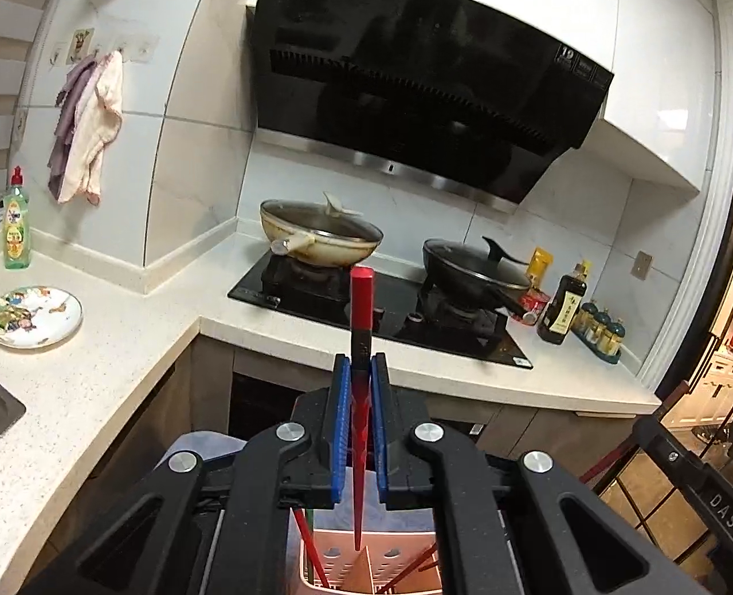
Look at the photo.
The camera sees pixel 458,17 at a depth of 0.578 metres.
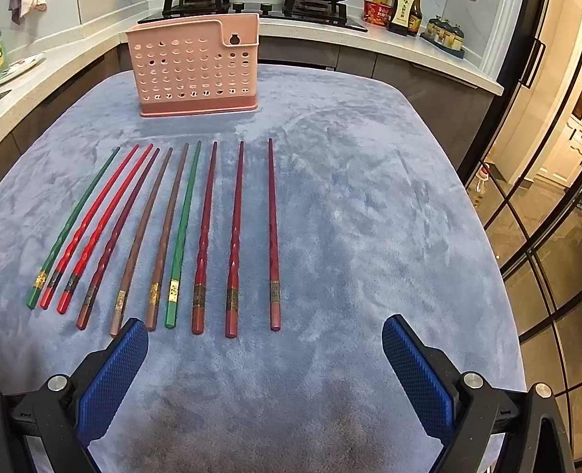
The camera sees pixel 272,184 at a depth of 0.303 metres.
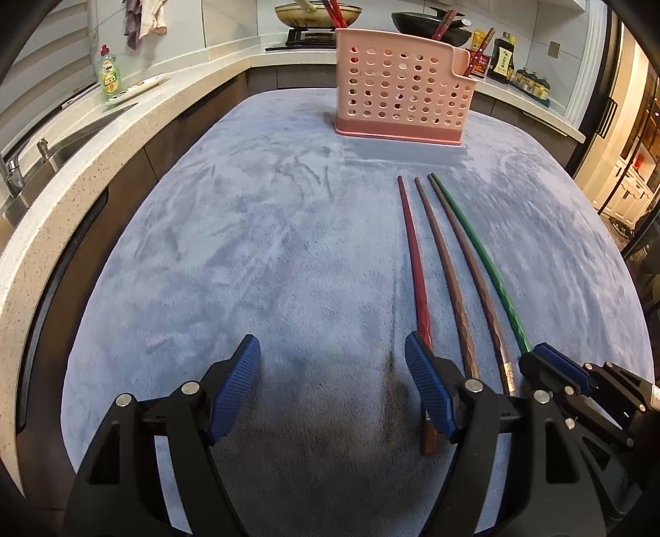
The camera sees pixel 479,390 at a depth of 0.068 metres.
